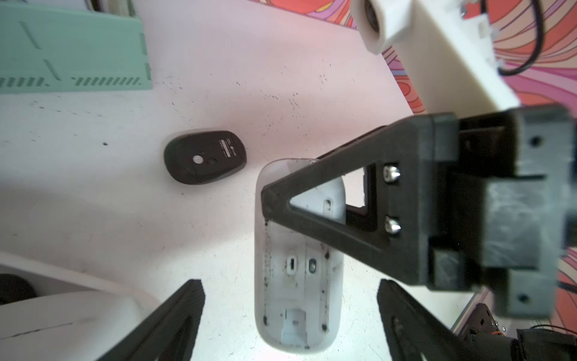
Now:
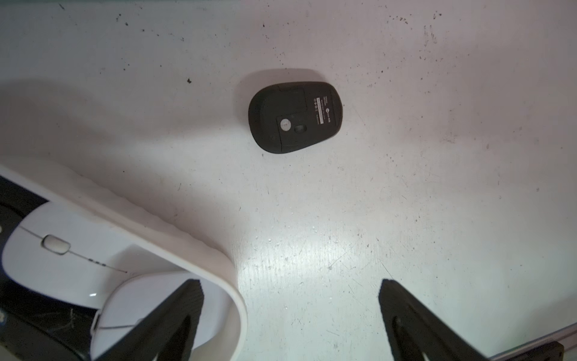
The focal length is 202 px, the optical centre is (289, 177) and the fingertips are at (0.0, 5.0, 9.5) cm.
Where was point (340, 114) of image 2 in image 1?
[243, 150]
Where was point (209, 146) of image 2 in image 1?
[126, 194]
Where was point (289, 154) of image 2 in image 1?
[207, 187]
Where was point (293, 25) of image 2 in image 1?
[196, 102]
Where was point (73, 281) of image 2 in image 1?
out of view
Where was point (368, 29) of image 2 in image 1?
[253, 102]
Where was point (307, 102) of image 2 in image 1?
[213, 143]
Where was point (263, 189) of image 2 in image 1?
[187, 223]
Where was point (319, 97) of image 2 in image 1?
[222, 139]
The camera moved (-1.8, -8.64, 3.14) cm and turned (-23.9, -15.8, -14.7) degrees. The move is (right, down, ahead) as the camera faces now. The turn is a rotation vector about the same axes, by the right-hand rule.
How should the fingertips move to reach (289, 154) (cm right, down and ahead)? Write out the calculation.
Match in image 1: (207, 187)
Lens distortion: small
Corrected for the turn = (207, 187) rotated by (23.9, 15.8, 14.7) degrees = (274, 87)
Parallax in y = 87 - 154 = -67 px
Pixels from centre = 87 - 177 = -90 px
Depth = (focal length * move down - pixels from centre * move ahead) / parallax = (202 * (-8.64) - (-90) * 3.14) / (-67) = (-1745.28 - (-282.6)) / (-67) = -1462.68 / (-67) = 21.8 cm
Right of the camera ~ 0.0 cm
Down from the camera ~ -2.3 cm
From the fingertips = (right, down, depth) - fingertips = (0.0, -2.3, 21.8) - (0.0, 5.0, 9.5) = (0.0, -7.3, 12.3) cm
Between the fingers? no
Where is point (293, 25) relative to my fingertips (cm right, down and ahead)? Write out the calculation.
Match in image 1: (196, 102)
Lens distortion: small
Corrected for the turn = (196, 102) rotated by (23.9, 15.8, 14.7) degrees = (278, -28)
Parallax in y = -28 - 25 = -53 px
Pixels from centre = -28 - 177 = -205 px
Depth = (focal length * move down - pixels from centre * move ahead) / parallax = (202 * (-8.64) - (-205) * 3.14) / (-53) = (-1745.28 - (-643.7)) / (-53) = -1101.58 / (-53) = 20.8 cm
Right of the camera ~ 0.4 cm
Down from the camera ~ -14.7 cm
From the fingertips = (right, down, depth) - fingertips = (0.4, -14.7, 20.8) - (0.0, 5.0, 9.5) = (0.4, -19.7, 11.3) cm
Between the fingers? no
